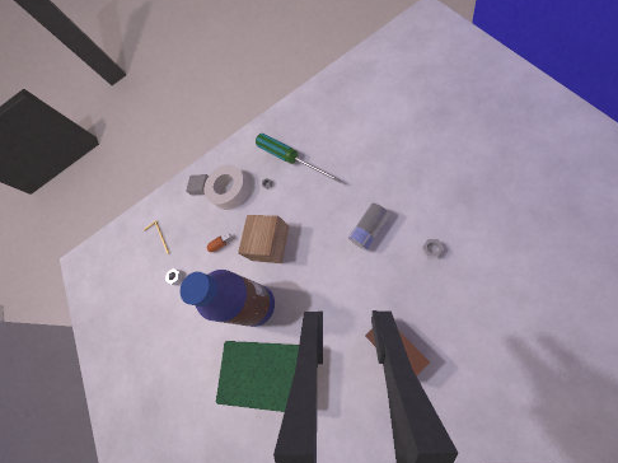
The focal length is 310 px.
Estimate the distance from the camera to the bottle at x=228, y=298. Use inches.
11.6 inches
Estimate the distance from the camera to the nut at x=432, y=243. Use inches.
13.3 inches
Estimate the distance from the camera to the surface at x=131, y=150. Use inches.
69.3 inches
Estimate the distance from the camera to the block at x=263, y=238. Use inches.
14.6 inches
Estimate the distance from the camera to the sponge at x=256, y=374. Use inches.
12.6 inches
